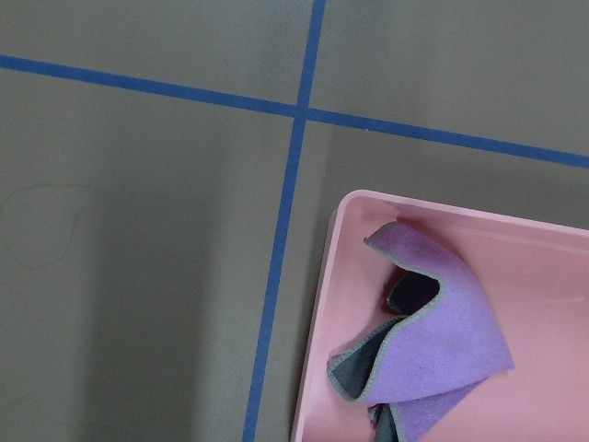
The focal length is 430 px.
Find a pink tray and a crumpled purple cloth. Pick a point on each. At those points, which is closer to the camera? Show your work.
Pink tray: at (317, 322), depth ≈ 26.9 cm
Crumpled purple cloth: at (442, 332), depth ≈ 30.9 cm
Compare the depths: 26.9 < 30.9
Closer: pink tray
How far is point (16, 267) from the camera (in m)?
0.349
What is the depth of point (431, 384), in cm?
32.6
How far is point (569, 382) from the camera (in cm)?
37.1
